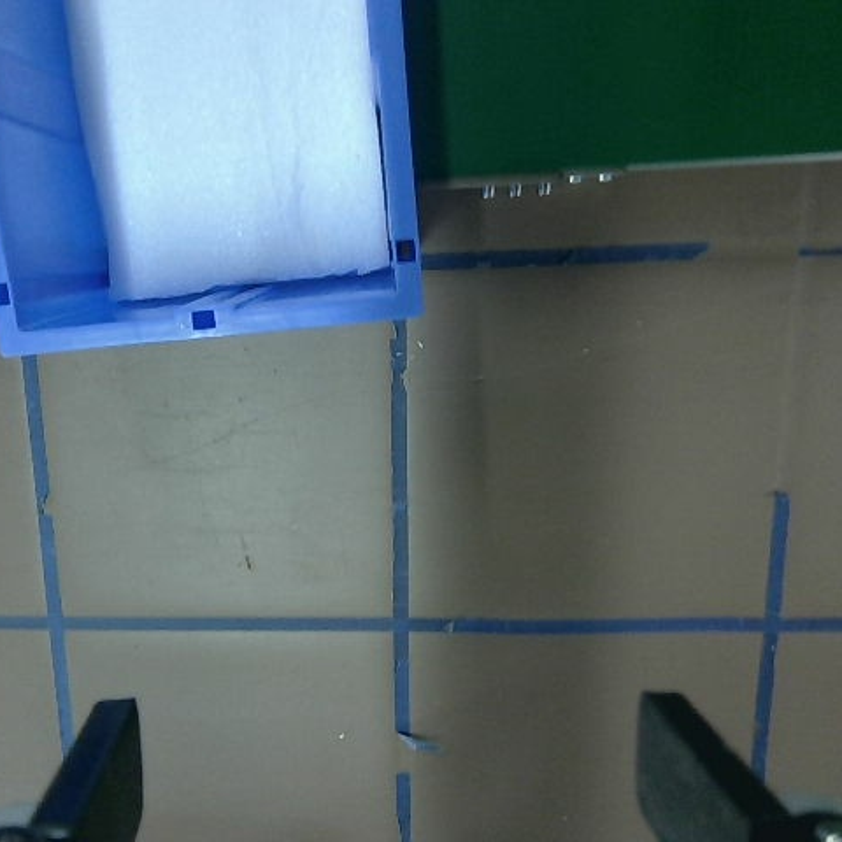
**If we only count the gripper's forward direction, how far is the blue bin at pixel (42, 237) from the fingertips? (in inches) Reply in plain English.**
The blue bin at pixel (42, 237): 10.7 inches.

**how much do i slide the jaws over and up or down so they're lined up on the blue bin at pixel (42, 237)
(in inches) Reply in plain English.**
The move is 6.1 inches to the left and 4.8 inches up.

